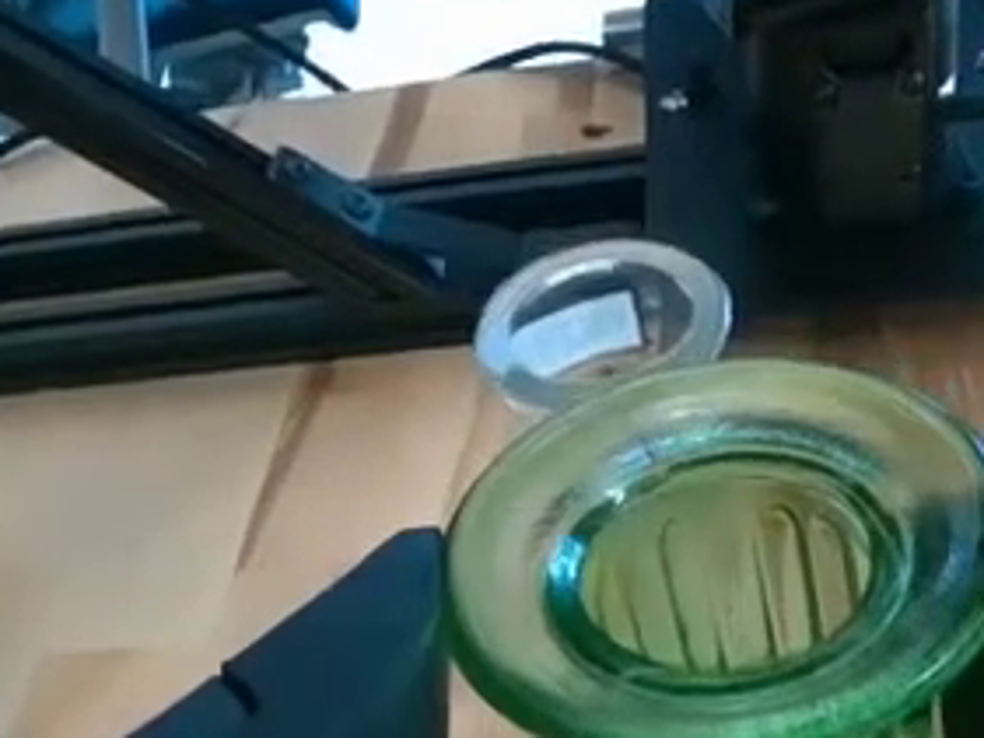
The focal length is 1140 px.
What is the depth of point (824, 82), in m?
0.291
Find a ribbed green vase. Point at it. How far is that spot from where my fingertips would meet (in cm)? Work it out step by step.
Where the fingertips would meet: pixel (690, 576), depth ≈ 10.9 cm
Ribbed green vase: pixel (730, 666), depth ≈ 8.5 cm
Forward = object depth − fingertip depth = 8.5 − 10.9 = -2.4 cm
Right of the fingertips ≈ 0.1 cm
Down from the fingertips ≈ 0.3 cm
Total distance = √(forward² + right² + down²) = √((-2.4)² + 0.1² + 0.3²) = 2.4 cm
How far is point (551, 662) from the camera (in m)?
0.086
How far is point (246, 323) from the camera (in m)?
0.357
